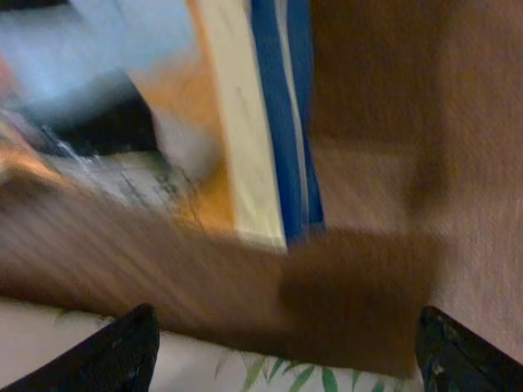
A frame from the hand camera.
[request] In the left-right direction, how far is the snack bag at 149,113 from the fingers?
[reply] Approximately 2.3 cm left.
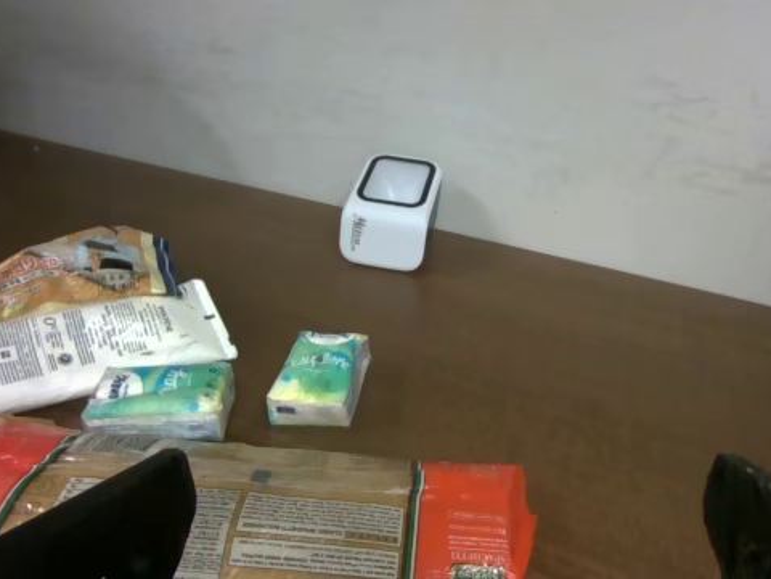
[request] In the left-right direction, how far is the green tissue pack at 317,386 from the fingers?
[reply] Approximately 8.4 cm left.
